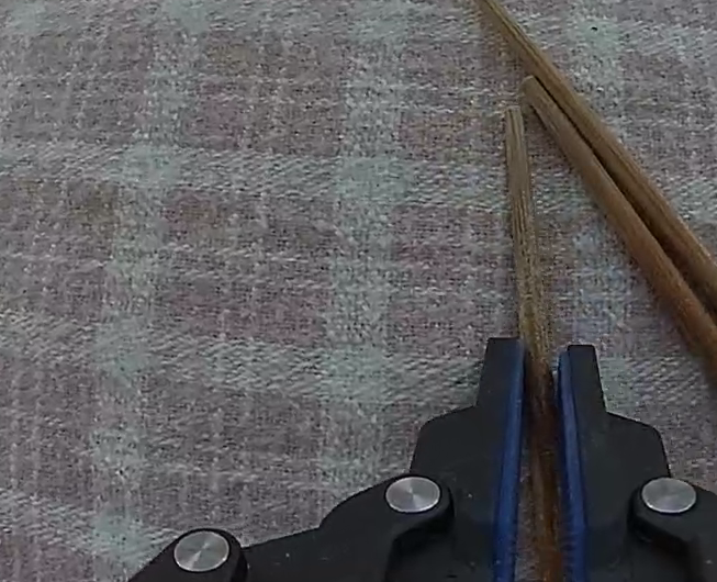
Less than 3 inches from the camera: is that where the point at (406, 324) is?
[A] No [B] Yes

A

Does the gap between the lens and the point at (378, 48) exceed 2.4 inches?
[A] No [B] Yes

B

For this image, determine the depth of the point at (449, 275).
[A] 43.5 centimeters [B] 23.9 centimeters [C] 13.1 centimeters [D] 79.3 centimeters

C

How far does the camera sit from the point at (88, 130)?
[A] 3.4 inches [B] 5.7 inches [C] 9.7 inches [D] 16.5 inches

B

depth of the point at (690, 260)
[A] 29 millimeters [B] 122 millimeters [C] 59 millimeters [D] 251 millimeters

B

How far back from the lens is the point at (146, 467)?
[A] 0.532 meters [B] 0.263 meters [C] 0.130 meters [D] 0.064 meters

C

